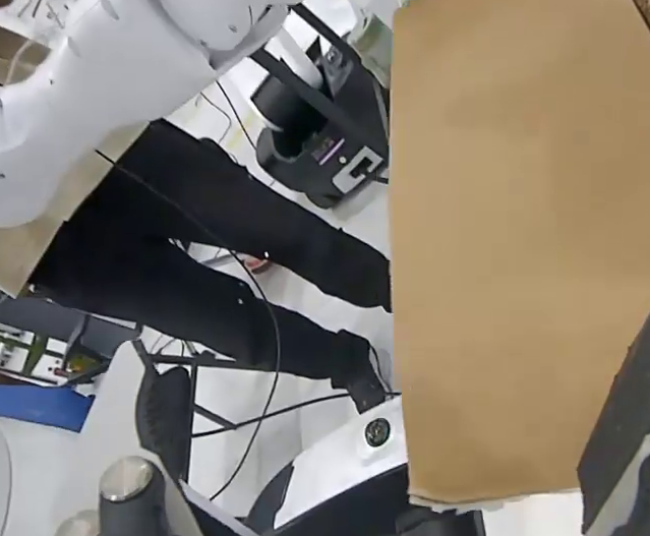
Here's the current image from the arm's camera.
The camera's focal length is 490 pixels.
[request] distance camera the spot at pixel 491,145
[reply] 211 mm
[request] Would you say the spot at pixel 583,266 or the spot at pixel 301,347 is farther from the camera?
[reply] The spot at pixel 301,347
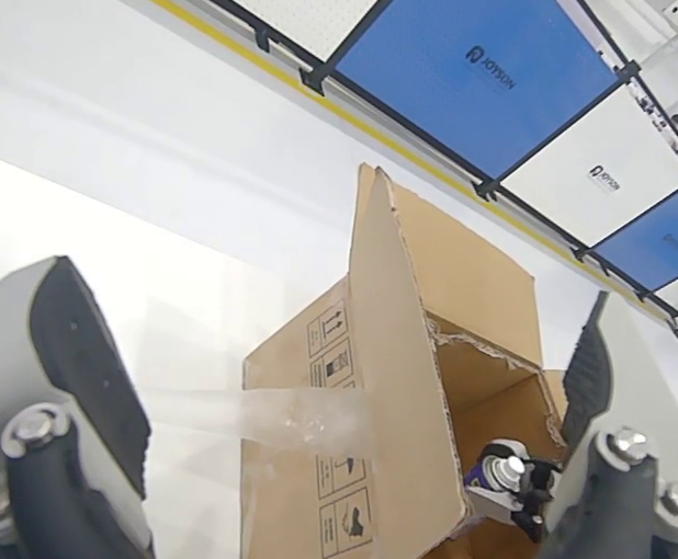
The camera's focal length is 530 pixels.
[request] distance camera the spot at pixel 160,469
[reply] 412 mm
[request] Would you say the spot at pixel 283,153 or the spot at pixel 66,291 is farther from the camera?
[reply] The spot at pixel 283,153
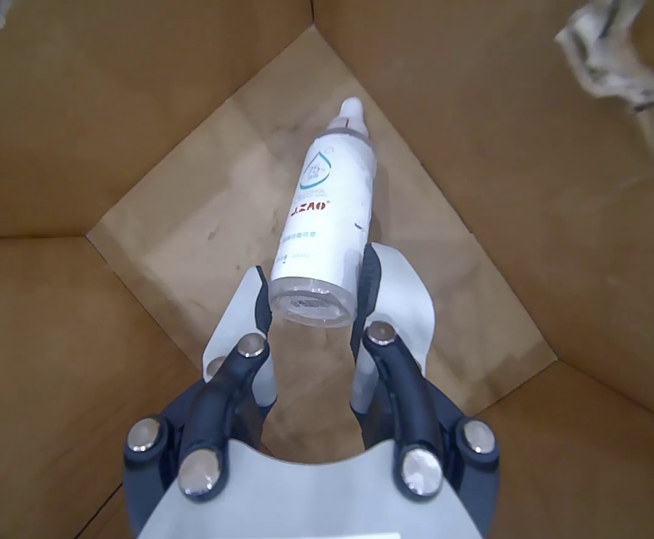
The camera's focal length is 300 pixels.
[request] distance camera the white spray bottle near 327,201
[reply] 118 mm
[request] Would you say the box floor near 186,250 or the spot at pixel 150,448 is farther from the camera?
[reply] The box floor near 186,250
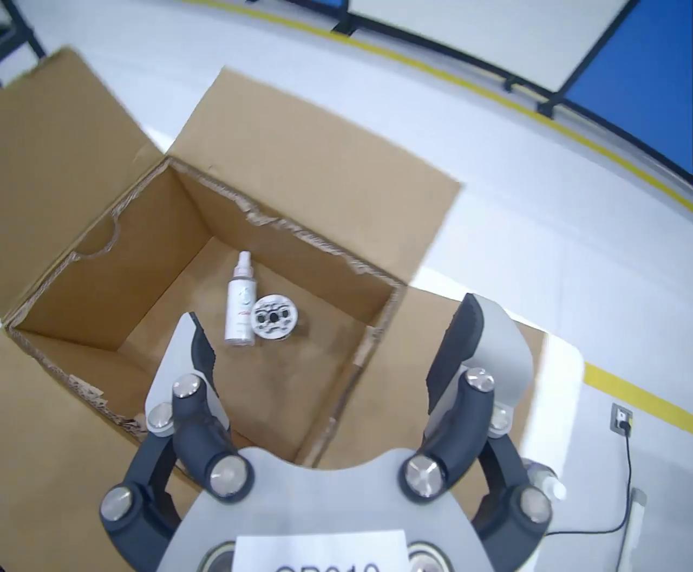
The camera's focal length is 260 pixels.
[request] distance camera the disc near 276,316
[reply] 330 mm
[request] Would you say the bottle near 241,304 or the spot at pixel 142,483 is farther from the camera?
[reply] The bottle near 241,304
